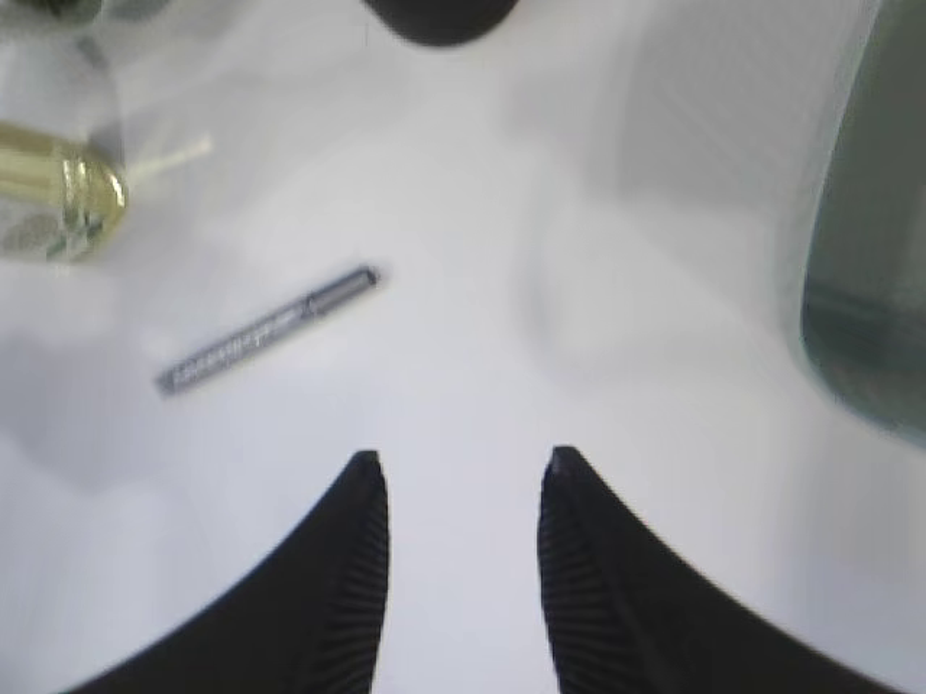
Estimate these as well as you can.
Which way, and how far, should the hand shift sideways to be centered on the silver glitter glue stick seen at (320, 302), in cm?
Left: 6.3 centimeters.
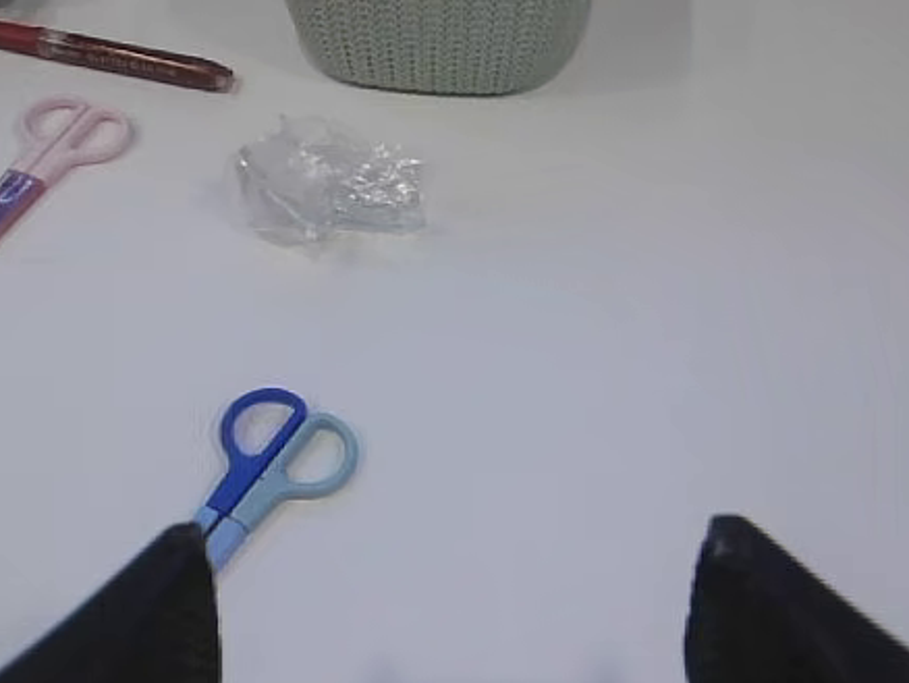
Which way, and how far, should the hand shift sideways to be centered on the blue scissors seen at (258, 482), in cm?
Left: 6.5 centimeters.
